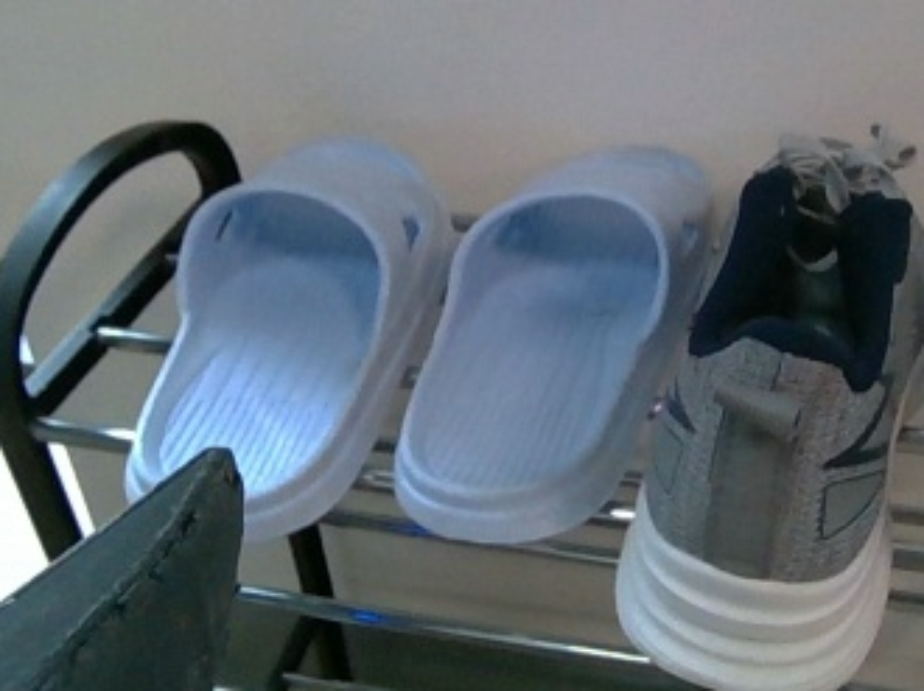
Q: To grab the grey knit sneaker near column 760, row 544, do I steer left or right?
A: right
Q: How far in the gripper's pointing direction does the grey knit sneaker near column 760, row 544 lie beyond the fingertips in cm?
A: 14.6 cm
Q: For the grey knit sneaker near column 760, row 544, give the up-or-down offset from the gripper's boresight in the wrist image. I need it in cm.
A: down 15.5 cm
